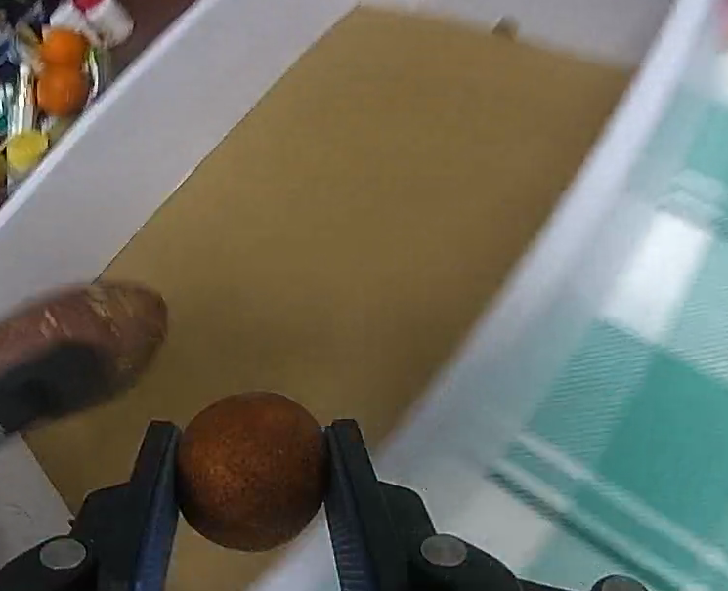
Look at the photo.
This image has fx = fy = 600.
Range to the round brown fruit near (252, 470)? Answer in a sentence. -> Seen from the camera, the round brown fruit near (252, 470) lies at a depth of 4.1 inches.
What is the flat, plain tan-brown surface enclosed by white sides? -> It is the bottom of a white-sided box or drawer.
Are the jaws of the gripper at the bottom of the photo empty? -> No, the jaws are holding a round object.
camera to the point at (518, 447) distance pls
Answer in a sentence. -> The point at (518, 447) appears at a camera distance of 10.9 inches.
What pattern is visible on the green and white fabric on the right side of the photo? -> A checked or plaid pattern
distance from camera to the point at (700, 53)? Answer in a sentence. -> The distance between the lens and the point at (700, 53) is 9.8 inches.
